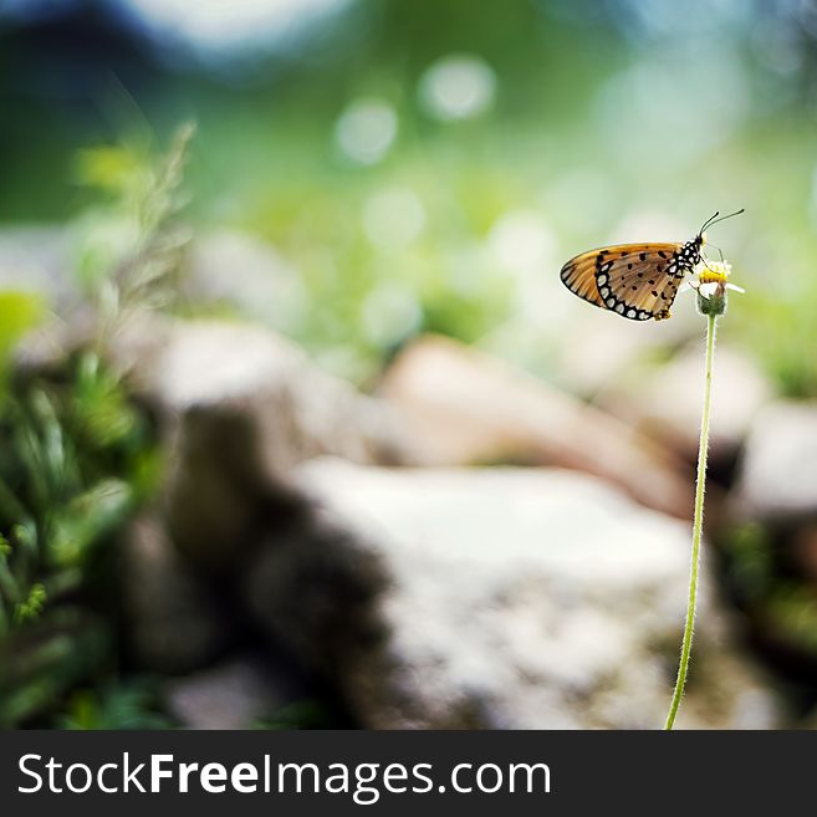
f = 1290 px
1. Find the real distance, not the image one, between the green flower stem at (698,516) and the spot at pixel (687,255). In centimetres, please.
6.7 cm
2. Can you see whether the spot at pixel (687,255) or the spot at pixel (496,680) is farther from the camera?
the spot at pixel (496,680)
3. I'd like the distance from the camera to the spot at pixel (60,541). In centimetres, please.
40.7 cm
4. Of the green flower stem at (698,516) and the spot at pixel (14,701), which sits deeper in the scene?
the spot at pixel (14,701)
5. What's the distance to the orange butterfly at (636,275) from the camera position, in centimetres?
32.2 cm
